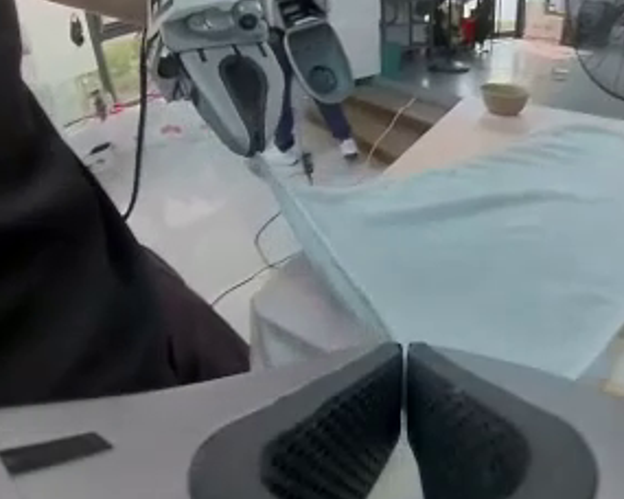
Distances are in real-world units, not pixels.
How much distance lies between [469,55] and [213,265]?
3.607m

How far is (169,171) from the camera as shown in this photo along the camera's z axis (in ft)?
8.245

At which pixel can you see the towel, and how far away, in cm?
[511, 222], 31.7 cm

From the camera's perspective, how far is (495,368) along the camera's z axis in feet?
0.281

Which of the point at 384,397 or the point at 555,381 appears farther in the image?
the point at 384,397

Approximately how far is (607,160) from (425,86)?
8.381ft

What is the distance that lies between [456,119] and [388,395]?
622 mm

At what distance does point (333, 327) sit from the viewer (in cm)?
28.5

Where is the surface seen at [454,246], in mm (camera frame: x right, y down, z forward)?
(141, 0, 311)

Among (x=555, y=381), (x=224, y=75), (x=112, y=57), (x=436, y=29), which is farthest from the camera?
(x=436, y=29)

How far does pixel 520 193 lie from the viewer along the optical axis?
347 mm

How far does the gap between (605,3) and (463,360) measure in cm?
149.3

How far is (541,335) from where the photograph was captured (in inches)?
8.45

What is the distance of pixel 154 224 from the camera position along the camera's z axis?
81.68 inches

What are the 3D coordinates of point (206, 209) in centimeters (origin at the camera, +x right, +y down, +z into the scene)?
(-66.2, -23.8, 211.0)

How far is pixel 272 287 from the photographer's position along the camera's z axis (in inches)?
13.10

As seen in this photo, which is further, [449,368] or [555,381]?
[449,368]

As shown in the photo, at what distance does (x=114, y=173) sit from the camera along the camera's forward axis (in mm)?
2495
